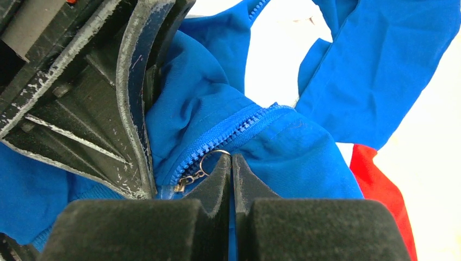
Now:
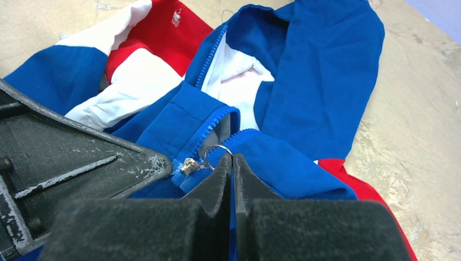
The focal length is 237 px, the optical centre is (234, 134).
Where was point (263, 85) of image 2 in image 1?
[318, 43]
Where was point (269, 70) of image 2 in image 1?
[330, 27]
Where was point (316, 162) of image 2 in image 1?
[350, 147]
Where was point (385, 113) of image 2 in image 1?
[420, 117]
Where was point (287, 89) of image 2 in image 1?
[343, 57]
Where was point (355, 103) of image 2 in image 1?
[404, 96]
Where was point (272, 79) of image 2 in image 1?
[330, 40]
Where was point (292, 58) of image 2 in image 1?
[358, 24]
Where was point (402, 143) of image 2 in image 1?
[424, 151]
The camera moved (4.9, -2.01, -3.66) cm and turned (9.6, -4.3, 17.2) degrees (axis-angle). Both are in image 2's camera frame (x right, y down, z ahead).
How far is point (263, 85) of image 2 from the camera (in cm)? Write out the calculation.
Same point in image 1: (318, 43)
Lens distortion: small
Without the rotation = (318, 43) rotated by (-9.6, 4.3, -17.2) degrees = (309, 62)
Disparity in x = 309 - 263 = 46 px
Pixels from centre = 309 - 234 = 75 px
Depth = (focal length · move right - pixels from centre · move ahead) / disparity = (237 · 4.9 - 75 · (-3.66)) / 46 = (1161.3 - (-274.5)) / 46 = 1435.8 / 46 = 31.2 cm
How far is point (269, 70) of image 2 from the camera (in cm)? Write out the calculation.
Same point in image 1: (330, 27)
Lens distortion: small
Without the rotation = (330, 27) rotated by (-9.6, 4.3, -17.2) degrees = (315, 45)
Disparity in x = 315 - 269 = 46 px
Pixels from centre = 315 - 234 = 81 px
Depth = (focal length · move right - pixels from centre · move ahead) / disparity = (237 · 4.9 - 81 · (-3.66)) / 46 = (1161.3 - (-296.46)) / 46 = 1457.76 / 46 = 31.7 cm
